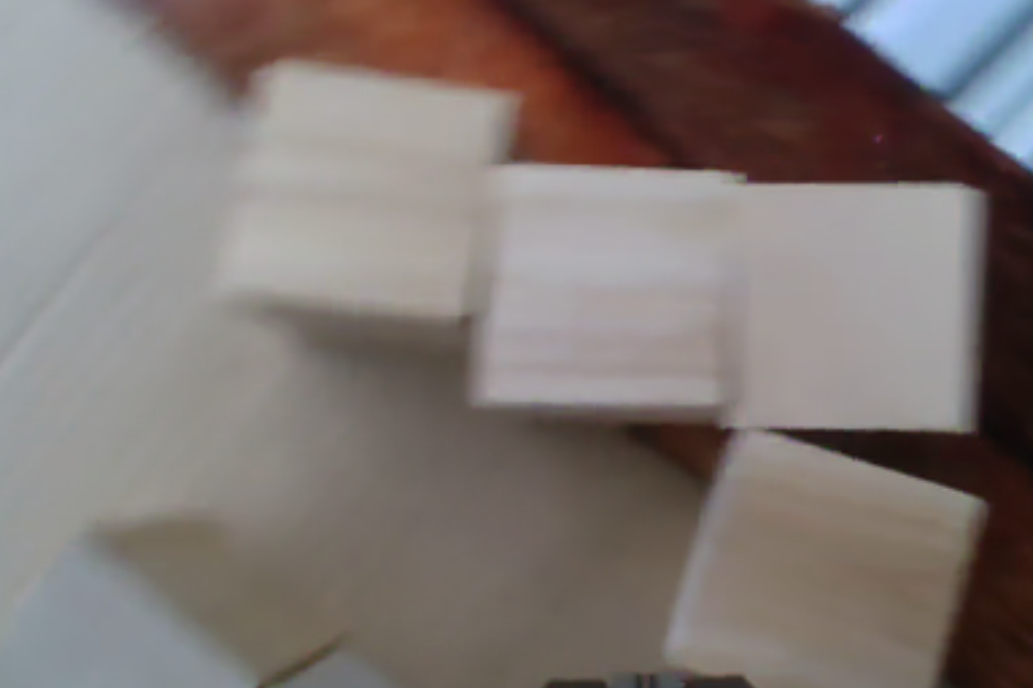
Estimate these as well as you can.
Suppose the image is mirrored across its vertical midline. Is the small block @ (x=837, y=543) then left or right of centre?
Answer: left
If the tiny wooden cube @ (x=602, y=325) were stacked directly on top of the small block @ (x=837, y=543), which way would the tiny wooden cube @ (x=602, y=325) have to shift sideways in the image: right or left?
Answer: right
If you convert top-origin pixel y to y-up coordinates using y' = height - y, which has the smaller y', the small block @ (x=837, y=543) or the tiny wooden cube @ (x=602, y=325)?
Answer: the small block
